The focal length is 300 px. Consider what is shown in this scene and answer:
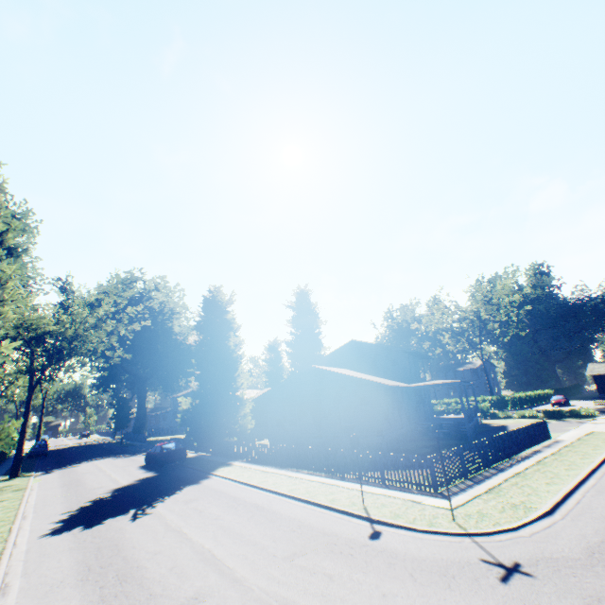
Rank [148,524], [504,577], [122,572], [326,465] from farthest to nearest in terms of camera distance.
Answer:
1. [326,465]
2. [148,524]
3. [122,572]
4. [504,577]

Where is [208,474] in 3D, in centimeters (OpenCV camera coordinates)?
(-594, 1084, 1911)

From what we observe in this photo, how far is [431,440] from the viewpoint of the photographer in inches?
983

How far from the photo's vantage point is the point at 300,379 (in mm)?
25859

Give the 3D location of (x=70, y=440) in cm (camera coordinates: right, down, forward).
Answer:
(-5960, 3532, 7769)

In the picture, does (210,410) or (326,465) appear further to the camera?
(210,410)

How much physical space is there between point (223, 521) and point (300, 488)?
4.04 m

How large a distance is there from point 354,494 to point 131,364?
6060 centimetres

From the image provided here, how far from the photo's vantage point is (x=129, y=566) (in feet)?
26.0

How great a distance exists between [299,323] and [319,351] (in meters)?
6.30

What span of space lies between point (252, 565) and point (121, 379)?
6240 cm

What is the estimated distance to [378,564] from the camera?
6.93m

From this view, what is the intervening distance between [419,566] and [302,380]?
19.2m

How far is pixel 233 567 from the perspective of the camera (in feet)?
24.3

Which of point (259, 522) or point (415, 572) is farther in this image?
point (259, 522)

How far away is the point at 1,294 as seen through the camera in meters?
13.6

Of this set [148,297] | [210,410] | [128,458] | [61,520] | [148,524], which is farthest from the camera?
[148,297]

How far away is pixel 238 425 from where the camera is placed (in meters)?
28.2

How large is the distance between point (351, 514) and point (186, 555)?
16.9 feet

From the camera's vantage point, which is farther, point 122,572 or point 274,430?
point 274,430

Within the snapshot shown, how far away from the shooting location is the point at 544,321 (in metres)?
74.3

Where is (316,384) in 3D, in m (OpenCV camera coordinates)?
(1.13, 6.74, 24.94)

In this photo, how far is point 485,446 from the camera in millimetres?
14867
